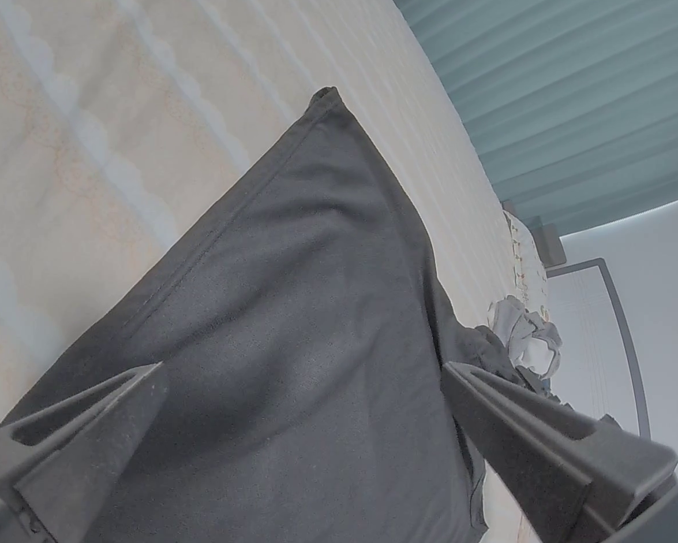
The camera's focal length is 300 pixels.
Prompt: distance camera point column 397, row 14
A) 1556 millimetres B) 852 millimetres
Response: B)

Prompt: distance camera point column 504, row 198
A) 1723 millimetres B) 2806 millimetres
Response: A)

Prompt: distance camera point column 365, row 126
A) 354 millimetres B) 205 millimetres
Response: A)

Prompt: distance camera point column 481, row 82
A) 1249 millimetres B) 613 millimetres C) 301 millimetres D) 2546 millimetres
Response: A)

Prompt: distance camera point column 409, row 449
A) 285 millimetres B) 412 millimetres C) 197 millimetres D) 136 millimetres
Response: A)

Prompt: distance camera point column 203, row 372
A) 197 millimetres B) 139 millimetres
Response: B)

